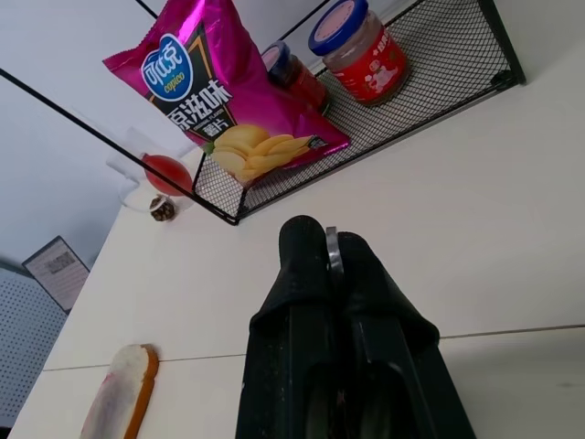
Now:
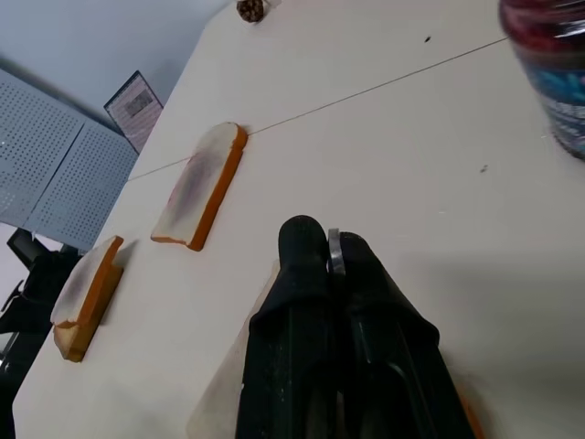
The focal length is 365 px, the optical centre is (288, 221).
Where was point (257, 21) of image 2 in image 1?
[167, 220]
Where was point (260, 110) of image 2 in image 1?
[169, 333]
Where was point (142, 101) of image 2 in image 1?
[63, 261]
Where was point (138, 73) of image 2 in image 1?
[59, 238]
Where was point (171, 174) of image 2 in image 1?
[88, 381]
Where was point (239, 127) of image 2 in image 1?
[149, 353]
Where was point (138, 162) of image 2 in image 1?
[56, 348]
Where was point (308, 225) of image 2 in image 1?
on the gripper
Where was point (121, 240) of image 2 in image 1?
out of view
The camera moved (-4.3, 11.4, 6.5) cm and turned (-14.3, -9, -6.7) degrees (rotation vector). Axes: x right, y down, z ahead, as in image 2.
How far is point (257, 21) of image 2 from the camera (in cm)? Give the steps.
Match in image 1: (167, 220)
Lens distortion: small
With the camera's turn undone = (167, 220) rotated by (14.3, 9, 6.7) degrees = (231, 118)
Parallax in y = 118 - 21 = 97 px
Pixels from centre = 118 - 221 = -103 px
Depth = (focal length × move down - pixels from centre × move ahead) / parallax = (365 × 11.4 - (-103) × 6.5) / 97 = (4161 - (-669.5)) / 97 = 4830.5 / 97 = 49.8 cm
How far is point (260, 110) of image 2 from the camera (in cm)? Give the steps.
Match in image 1: (169, 333)
Lens distortion: small
With the camera's turn undone = (169, 333) rotated by (14.3, 9, 6.7) degrees = (227, 226)
Parallax in y = 226 - 110 = 116 px
Pixels from centre = 226 - 221 = 5 px
Depth = (focal length × move down - pixels from centre × move ahead) / parallax = (365 × 11.4 - 5 × 6.5) / 116 = (4161 - 32.5) / 116 = 4128.5 / 116 = 35.6 cm
